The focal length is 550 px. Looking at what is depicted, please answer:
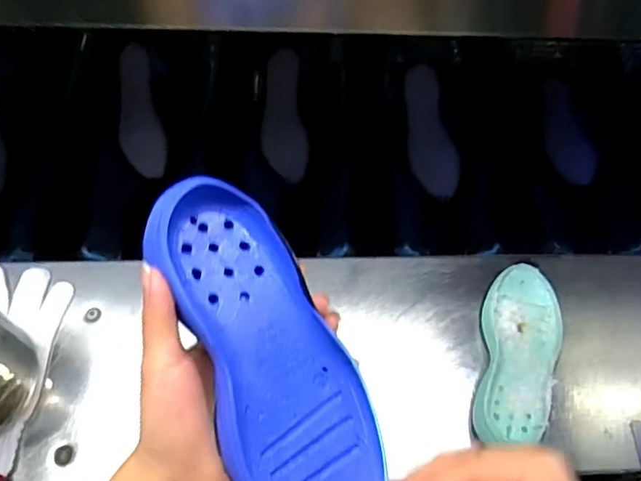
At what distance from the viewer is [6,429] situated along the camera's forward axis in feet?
1.69

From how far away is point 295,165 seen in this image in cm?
72.7

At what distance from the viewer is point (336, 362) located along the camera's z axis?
0.33 m

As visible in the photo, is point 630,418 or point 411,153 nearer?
point 630,418

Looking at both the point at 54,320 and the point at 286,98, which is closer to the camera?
the point at 54,320

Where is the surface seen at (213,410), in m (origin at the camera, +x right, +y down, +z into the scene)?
(-0.058, 0.092, 0.301)

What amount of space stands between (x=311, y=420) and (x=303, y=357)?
1.39 inches

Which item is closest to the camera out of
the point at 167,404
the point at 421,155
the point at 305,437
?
the point at 167,404

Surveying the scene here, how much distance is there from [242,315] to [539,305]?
39.0 cm

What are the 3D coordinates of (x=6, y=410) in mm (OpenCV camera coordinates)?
(-281, 152, 508)

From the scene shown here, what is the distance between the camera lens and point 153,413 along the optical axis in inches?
11.02

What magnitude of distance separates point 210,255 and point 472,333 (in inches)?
14.32

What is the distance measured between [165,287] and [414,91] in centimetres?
56.1

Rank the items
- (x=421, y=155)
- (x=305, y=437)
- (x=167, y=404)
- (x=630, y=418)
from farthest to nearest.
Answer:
(x=421, y=155), (x=630, y=418), (x=305, y=437), (x=167, y=404)

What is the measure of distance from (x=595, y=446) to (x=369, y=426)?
33.7 centimetres

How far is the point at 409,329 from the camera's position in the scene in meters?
0.59

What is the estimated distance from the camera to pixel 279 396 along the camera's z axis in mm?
309

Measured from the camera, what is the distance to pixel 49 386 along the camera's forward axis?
0.55m

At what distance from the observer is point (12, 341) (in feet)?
1.74

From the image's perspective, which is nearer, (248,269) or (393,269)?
(248,269)

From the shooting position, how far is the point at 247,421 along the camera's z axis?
29.6 cm

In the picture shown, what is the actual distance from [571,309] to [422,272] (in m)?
0.17

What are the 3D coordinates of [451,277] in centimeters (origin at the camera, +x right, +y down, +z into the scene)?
(14.9, 4.3, 61.5)
